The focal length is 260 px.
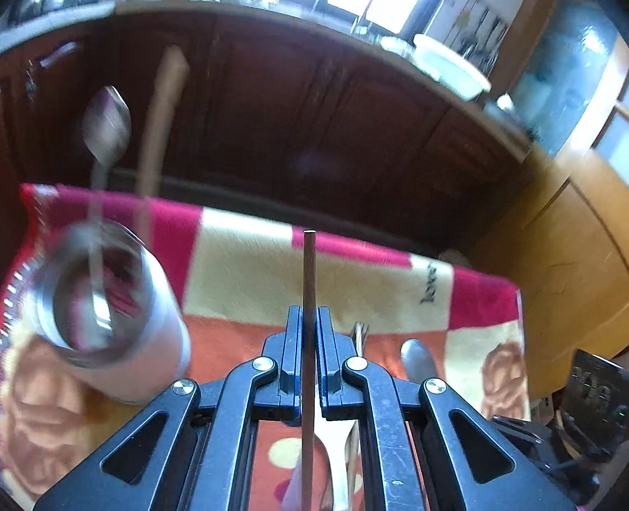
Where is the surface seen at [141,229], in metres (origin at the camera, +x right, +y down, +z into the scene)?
(-0.171, -0.026, 0.212)

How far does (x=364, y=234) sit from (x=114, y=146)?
115.5cm

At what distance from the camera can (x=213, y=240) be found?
23.8 cm

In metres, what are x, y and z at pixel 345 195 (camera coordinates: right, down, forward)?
(0.130, -0.249, 1.044)

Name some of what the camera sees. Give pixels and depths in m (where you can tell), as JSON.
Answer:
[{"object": "chopstick", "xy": [309, 282], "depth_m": 0.114}, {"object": "jar", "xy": [102, 302]}]

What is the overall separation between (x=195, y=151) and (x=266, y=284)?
83.1cm

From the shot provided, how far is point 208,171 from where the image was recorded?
92.2cm

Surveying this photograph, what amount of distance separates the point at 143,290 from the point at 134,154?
1.038 meters

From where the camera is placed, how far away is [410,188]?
3.305 feet

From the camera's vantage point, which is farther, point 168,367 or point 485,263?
point 485,263

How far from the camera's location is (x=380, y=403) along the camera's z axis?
2.54 inches

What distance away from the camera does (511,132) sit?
0.740 meters

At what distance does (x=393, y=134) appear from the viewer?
32.20 inches

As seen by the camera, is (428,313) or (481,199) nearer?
(428,313)

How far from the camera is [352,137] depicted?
0.835 meters

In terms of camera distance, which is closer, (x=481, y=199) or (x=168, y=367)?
(x=168, y=367)

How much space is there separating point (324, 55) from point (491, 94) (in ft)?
2.505

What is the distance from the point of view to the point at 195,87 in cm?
64.4
